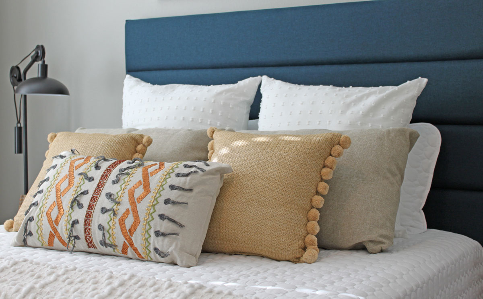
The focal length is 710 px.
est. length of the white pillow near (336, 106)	0.6 m
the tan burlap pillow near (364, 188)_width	0.6 m
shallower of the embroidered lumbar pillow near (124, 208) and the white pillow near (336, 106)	The embroidered lumbar pillow
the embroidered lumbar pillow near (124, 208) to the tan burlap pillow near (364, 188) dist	0.8 m
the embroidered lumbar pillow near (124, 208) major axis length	0.6 m
